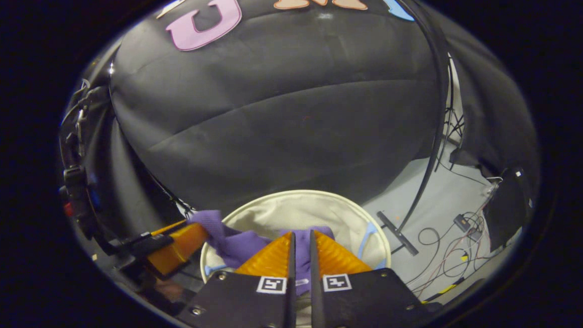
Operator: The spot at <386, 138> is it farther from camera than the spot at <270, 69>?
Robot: yes
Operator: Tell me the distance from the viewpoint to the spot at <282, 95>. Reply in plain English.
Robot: Close to 16.6 inches.
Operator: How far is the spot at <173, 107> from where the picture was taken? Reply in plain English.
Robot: 15.3 inches from the camera.
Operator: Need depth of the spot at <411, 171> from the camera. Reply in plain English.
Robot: It's 36.7 inches away.
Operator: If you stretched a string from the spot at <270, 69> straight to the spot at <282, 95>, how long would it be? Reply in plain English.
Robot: Roughly 3.8 inches.
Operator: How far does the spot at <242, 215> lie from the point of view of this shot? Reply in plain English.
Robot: 14.5 inches, roughly.
